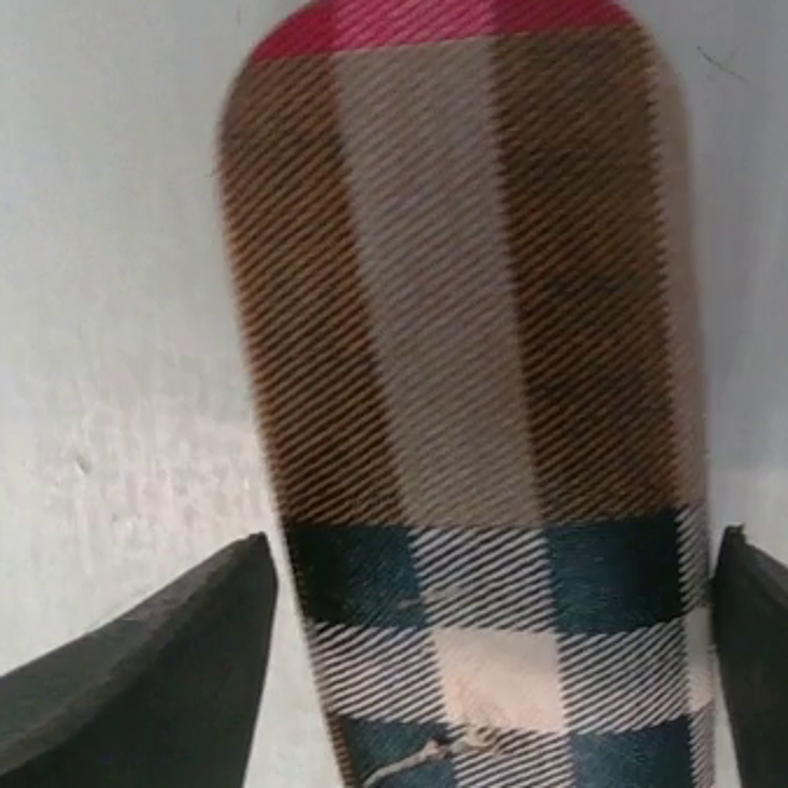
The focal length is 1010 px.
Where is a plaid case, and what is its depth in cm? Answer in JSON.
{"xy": [453, 120], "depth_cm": 11.3}
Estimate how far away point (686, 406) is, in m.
0.13
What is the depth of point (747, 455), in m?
0.17
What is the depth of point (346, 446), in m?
0.13
